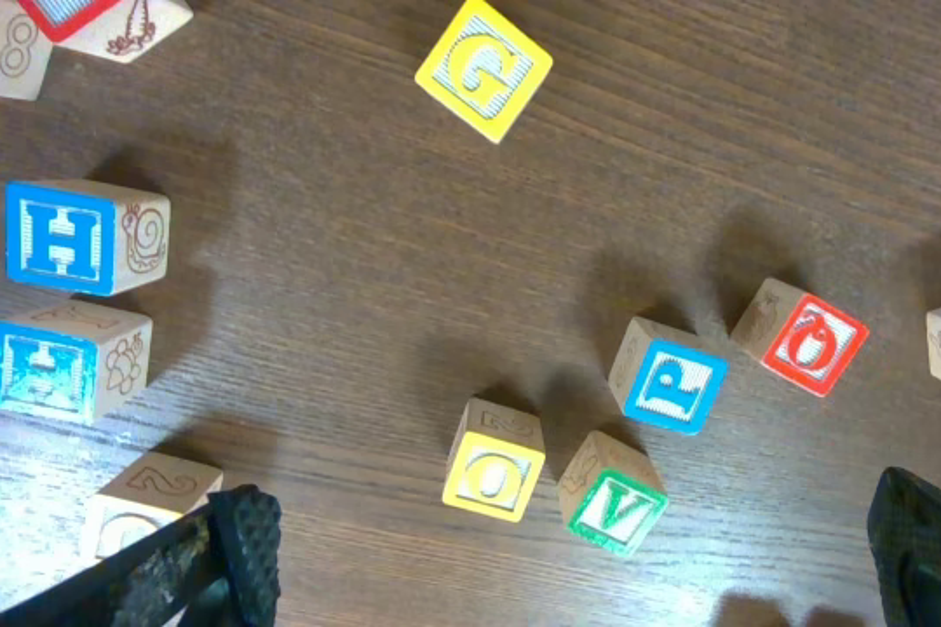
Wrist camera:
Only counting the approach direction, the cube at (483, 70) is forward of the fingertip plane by 11 cm.
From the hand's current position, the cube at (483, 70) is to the left.
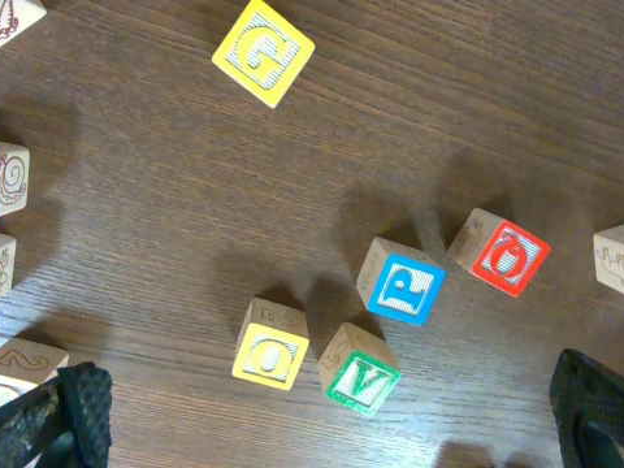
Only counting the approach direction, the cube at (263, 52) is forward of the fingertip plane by 11 cm.
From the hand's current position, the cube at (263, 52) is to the left.
